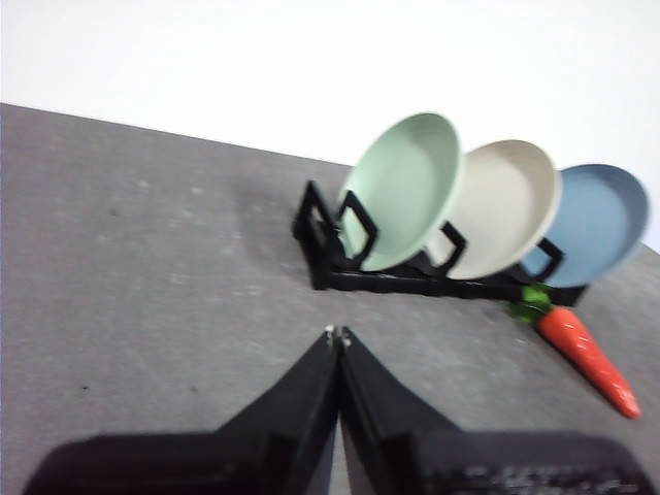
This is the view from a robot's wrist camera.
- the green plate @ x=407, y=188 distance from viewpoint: 21.9 inches
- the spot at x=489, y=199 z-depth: 23.8 inches
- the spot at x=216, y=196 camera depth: 24.8 inches
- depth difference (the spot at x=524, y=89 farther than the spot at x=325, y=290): 15.0 inches
